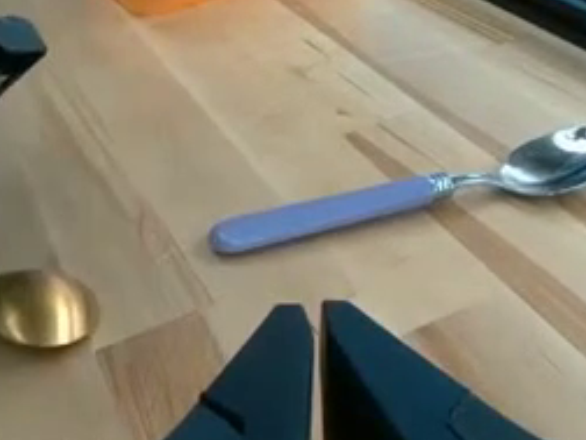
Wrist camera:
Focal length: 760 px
Q: the spot at pixel 294,10 further from lens than the spot at pixel 384,431
A: Yep
Q: Where along the depth axis is the spot at pixel 266,161, counting from the camera? No need to be exact.
A: Approximately 331 mm
Q: camera to the spot at pixel 498,12 distance pls
No need to be exact.
A: Approximately 429 mm
Q: How far apart are the spot at pixel 96,320 and the spot at pixel 384,431 in real space, point to point? No need to be exact.
A: Approximately 207 mm
Q: what is distance of the spot at pixel 117,15 to the camera
No need to be exact.
A: Approximately 467 mm
Q: Find the distance between the spot at pixel 82,91 and the camera. No need to be exact.
A: Approximately 391 mm
Q: I'd like the distance from the camera to the spot at pixel 96,320. No need to be exact.
A: Approximately 261 mm
